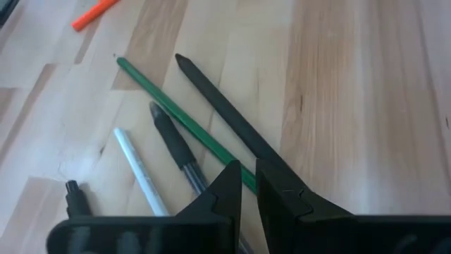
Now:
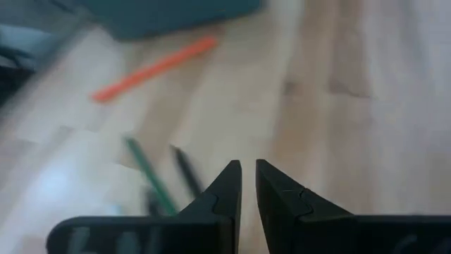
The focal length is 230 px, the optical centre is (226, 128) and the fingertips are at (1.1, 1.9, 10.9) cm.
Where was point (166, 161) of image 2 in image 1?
[170, 73]
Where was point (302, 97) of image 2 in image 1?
out of view
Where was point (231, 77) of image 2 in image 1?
out of view
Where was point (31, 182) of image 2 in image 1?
[25, 128]
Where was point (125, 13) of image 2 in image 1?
out of view
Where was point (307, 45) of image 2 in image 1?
out of view
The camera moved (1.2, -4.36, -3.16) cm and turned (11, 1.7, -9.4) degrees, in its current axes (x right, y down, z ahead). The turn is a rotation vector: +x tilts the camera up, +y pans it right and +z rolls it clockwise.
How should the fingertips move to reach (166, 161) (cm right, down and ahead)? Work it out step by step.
In image 1: (170, 73)
Lens distortion: small
Corrected for the turn = (170, 73) rotated by (-11, -1.7, 9.4) degrees = (171, 109)
Parallax in y = 109 - 161 = -52 px
Pixels from centre = 109 - 128 = -19 px
Depth = (focal length · move down - pixels from centre · move ahead) / parallax = (230 · (-4.36) - (-19) · (-3.16)) / (-52) = (-1002.8 - 60.04) / (-52) = -1062.84 / (-52) = 20.4 cm
Right of the camera = (x - centre x) · depth / focal length = (166 - 226) · 20.4 / 230 = -5.3 cm
Down from the camera = (y - centre y) · depth / focal length = (161 - 128) · 20.4 / 230 = 2.9 cm
Offset = (right, down, depth) - fingertips = (-5.3, 2.9, 20.4) - (1.1, 1.9, 10.9) = (-6.4, 1.0, 9.5) cm
Between the fingers? no
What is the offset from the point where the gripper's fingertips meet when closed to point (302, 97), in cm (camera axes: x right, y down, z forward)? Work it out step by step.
In image 1: out of view, so can't triangulate
Depth by eye ≈ 22.1 cm
Right of the camera = (x - centre x) · depth / focal length = (302 - 226) · 22.1 / 230 = 7.3 cm
Down from the camera = (y - centre y) · depth / focal length = (97 - 128) · 22.1 / 230 = -3.0 cm
Offset = (right, down, depth) - fingertips = (7.3, -3.0, 22.1) - (1.1, 1.9, 10.9) = (6.2, -4.9, 11.2) cm
Between the fingers? no
